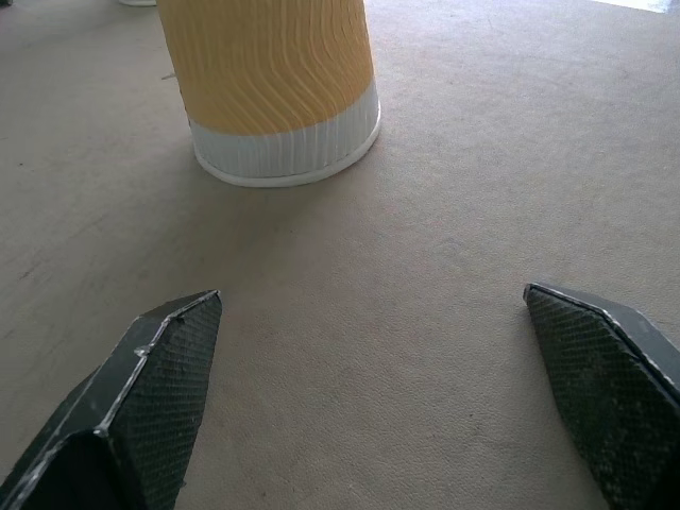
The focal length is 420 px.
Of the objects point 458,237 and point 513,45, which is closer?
point 458,237

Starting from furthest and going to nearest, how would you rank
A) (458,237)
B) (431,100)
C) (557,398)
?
(431,100) → (458,237) → (557,398)

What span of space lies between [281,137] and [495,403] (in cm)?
9.2

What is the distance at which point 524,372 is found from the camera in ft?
0.303

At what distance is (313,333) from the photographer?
103mm

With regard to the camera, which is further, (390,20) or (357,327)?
(390,20)

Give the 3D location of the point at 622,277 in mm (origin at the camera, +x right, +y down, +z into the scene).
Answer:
(73, 6, 105)

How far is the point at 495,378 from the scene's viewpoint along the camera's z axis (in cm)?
9.2

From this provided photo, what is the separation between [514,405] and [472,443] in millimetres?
13

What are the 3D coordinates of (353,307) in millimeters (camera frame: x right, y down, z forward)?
(5, 13, 107)

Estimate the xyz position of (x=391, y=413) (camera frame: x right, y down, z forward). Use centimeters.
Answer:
(1.2, 3.4, 8.9)

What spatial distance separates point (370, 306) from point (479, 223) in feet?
0.140

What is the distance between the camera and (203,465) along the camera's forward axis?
0.281 ft

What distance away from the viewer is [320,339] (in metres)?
0.102

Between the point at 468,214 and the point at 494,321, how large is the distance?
36 mm

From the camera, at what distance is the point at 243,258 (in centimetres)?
12.1

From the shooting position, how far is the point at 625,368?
2.59 inches

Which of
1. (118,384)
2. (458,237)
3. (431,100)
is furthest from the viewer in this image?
(431,100)

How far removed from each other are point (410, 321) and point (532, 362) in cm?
2.9

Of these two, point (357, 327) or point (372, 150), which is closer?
point (357, 327)

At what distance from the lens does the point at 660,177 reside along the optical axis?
126mm

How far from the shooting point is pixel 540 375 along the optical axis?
0.091 metres
